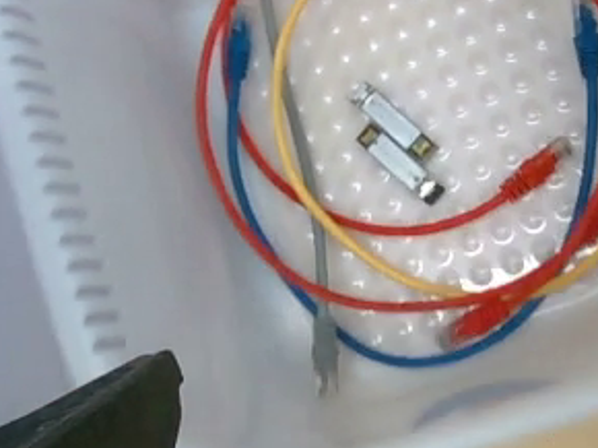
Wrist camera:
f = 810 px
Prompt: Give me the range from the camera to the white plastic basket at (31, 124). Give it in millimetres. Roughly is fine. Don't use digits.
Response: Three hundred seventy-three millimetres

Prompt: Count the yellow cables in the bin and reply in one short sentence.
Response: There is one yellow cable.

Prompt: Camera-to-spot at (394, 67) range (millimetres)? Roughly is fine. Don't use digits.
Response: Four hundred sixty-six millimetres

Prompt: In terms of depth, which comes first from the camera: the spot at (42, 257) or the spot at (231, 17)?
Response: The spot at (42, 257)

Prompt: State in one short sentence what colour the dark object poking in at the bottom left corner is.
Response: It is black.

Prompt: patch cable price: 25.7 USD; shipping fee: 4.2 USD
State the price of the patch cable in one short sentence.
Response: The patch cable costs 25.7 USD.

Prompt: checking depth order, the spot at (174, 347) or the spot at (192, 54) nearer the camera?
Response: The spot at (174, 347)

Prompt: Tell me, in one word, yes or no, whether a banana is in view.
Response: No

